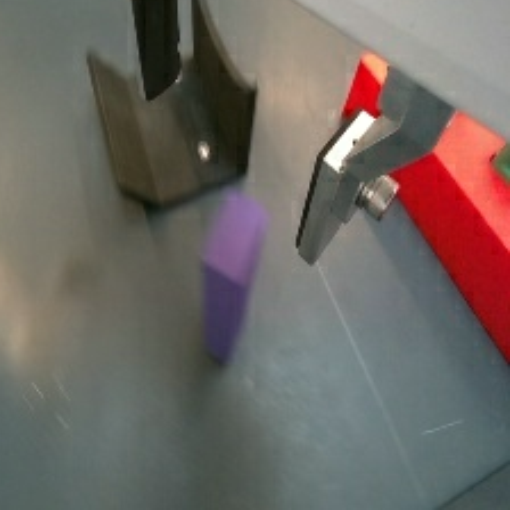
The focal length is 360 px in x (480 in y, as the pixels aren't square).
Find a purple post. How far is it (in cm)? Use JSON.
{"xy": [233, 247], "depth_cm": 16.2}
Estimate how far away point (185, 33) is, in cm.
37.8
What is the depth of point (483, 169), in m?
0.246
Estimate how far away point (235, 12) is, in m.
0.395
